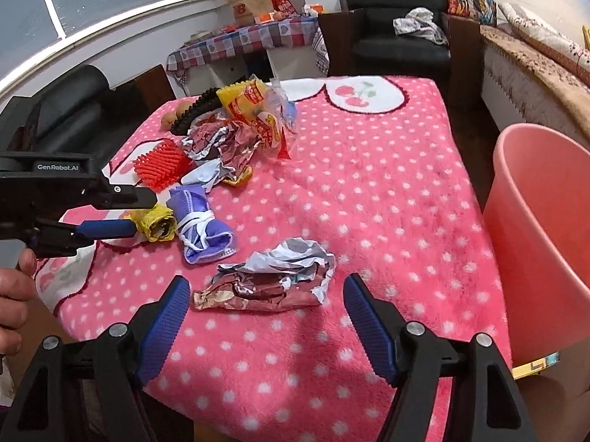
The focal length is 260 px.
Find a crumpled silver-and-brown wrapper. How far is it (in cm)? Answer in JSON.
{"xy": [270, 284], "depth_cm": 14.4}
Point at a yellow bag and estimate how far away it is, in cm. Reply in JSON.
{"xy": [155, 223], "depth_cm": 19.2}
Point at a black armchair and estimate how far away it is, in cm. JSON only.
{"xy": [378, 48], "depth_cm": 107.5}
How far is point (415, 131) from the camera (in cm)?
23.3
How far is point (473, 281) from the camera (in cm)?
11.2
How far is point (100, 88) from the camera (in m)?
1.16
